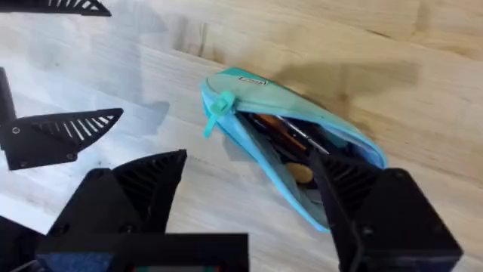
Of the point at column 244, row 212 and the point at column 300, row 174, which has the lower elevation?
The point at column 244, row 212
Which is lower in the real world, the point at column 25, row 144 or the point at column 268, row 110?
The point at column 268, row 110
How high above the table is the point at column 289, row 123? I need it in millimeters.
43 millimetres
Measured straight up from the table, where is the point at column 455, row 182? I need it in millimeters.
0 millimetres
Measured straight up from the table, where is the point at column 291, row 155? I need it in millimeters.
36 millimetres
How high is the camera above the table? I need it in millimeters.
370 millimetres
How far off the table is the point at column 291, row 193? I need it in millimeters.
91 millimetres
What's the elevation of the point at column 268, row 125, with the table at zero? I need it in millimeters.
46 millimetres
